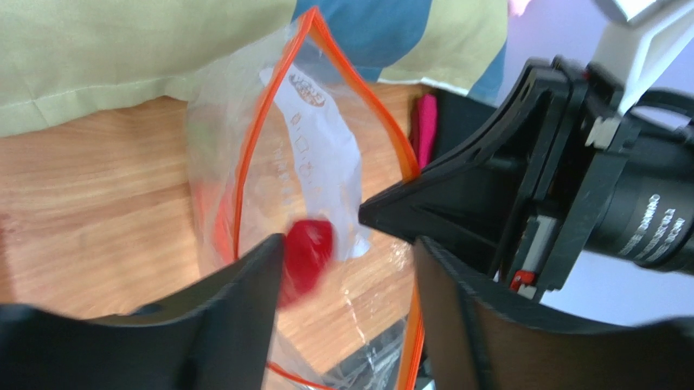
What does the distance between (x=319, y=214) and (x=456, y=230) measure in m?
0.09

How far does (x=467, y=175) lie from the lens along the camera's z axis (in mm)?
163

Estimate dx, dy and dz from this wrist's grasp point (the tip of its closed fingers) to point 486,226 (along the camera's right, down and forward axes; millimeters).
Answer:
(67, -5, 24)

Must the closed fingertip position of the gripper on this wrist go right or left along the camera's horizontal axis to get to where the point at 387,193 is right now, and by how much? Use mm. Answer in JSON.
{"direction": "right", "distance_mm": 20}

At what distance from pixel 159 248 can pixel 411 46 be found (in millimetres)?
323

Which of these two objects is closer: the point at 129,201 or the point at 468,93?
the point at 129,201

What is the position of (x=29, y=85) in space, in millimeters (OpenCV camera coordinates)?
(-200, -70, 216)

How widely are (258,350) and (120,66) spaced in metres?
0.23

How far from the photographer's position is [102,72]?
237 millimetres

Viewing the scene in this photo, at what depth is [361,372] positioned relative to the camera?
1.580ft

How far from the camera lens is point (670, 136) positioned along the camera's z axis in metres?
0.14

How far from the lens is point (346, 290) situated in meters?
0.46

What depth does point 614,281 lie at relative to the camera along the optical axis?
654 millimetres

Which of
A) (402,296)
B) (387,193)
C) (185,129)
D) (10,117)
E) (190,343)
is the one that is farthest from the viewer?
(402,296)

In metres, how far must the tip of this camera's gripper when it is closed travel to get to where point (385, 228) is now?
0.06

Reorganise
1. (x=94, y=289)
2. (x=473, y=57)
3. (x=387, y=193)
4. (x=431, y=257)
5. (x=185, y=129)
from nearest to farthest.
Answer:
1. (x=431, y=257)
2. (x=387, y=193)
3. (x=94, y=289)
4. (x=185, y=129)
5. (x=473, y=57)

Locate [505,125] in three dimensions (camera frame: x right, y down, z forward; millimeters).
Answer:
(62, -30, 143)

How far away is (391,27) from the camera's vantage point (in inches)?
13.07

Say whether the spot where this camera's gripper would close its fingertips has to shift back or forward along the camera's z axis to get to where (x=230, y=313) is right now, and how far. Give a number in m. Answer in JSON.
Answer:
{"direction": "back", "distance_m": 0.070}

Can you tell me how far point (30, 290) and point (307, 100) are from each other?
0.874 ft

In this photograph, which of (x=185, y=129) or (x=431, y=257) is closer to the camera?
(x=431, y=257)

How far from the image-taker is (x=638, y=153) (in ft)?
0.44

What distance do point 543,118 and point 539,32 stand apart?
22.78 inches

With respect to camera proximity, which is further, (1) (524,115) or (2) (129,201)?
(2) (129,201)

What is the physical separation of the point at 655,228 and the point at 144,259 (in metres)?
0.36

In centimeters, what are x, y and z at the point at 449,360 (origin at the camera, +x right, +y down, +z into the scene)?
(2.6, 4.4, 9.4)

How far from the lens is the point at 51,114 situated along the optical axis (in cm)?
23.4
